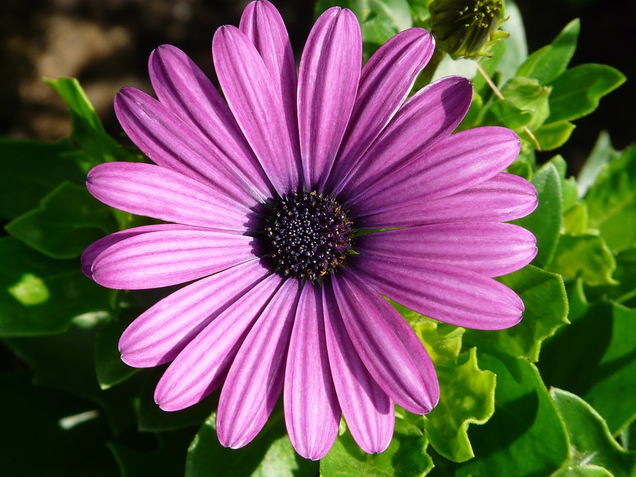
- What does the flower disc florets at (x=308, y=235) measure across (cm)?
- Roughly 1.3 centimetres
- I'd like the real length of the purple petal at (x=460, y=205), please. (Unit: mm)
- Roughly 24 millimetres
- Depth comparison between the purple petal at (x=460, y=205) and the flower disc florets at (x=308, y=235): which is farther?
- The flower disc florets
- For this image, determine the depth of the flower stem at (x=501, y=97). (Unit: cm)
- Roughly 13.3 centimetres
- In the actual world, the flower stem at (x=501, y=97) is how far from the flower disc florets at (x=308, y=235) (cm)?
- Roughly 3.6 centimetres
